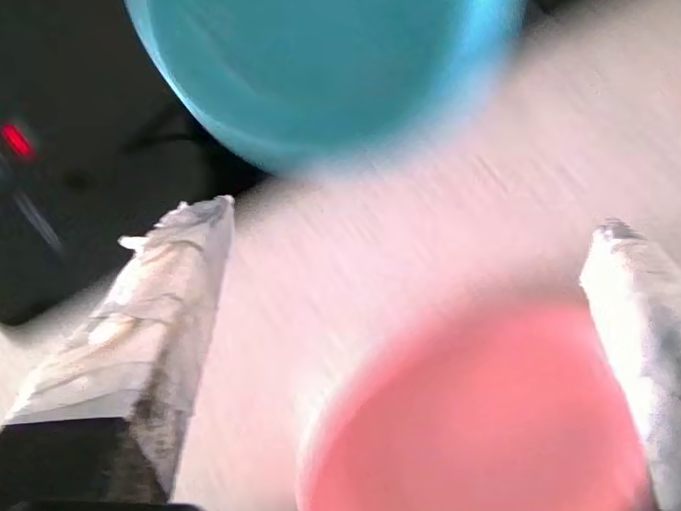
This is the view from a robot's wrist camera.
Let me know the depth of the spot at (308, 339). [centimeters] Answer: 29.7 centimeters
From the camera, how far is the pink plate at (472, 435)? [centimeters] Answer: 33.8 centimeters
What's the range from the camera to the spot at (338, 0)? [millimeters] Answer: 237 millimeters
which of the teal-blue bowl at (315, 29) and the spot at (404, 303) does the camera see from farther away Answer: The spot at (404, 303)
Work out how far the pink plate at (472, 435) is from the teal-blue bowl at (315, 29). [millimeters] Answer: 233 millimeters
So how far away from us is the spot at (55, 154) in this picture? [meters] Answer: 0.242 meters
